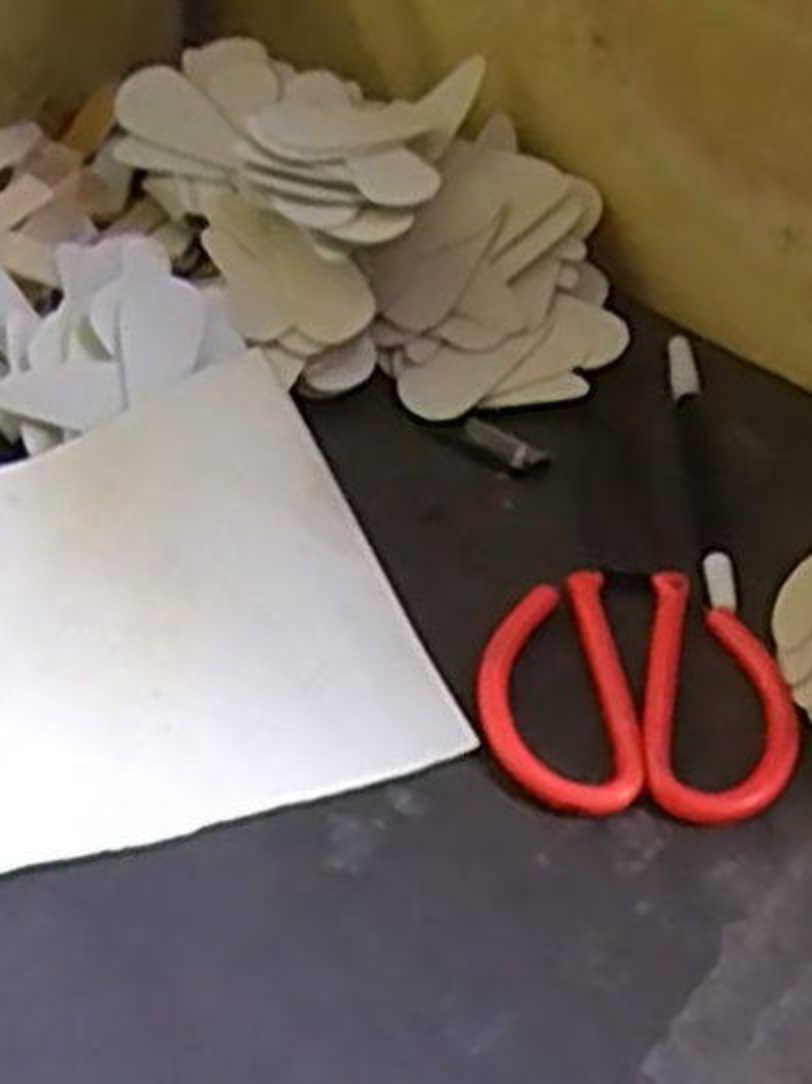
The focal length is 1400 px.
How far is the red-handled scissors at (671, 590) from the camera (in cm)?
50.2
